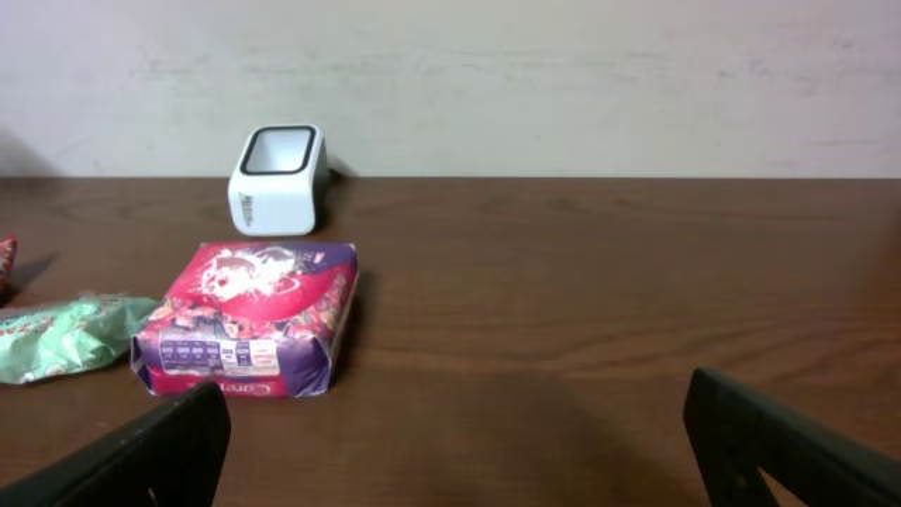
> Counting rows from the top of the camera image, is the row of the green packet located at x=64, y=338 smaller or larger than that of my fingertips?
The row number is smaller for the green packet located at x=64, y=338.
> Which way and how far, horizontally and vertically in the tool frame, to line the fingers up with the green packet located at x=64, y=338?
You'd move 25.9 cm to the left and 10.9 cm down.
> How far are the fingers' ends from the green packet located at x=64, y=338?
Distance is 33.3 cm.
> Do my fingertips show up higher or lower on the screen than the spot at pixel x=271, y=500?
The fingertips are higher in the camera image.
